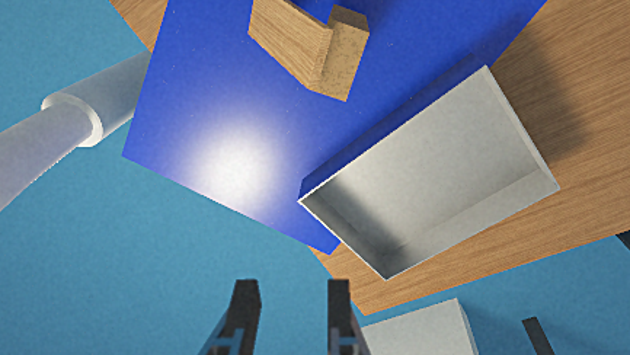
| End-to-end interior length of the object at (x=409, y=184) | 31.9 centimetres |
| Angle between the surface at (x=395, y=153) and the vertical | 90° |
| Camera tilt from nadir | 32° |
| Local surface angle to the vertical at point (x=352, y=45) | 90° |
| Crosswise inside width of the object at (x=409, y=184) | 23.1 centimetres |
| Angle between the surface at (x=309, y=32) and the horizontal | 54° |
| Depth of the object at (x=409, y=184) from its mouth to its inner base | 6.4 centimetres |
